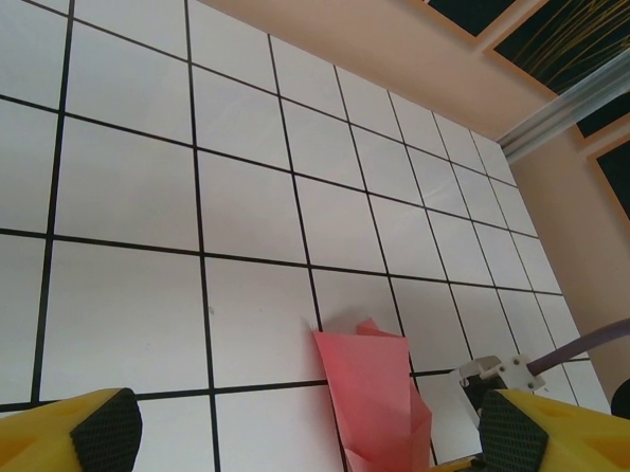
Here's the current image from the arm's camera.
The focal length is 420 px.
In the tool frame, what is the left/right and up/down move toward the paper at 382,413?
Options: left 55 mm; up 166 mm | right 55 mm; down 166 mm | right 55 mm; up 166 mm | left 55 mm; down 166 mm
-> right 55 mm; down 166 mm
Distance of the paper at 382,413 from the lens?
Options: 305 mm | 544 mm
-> 305 mm
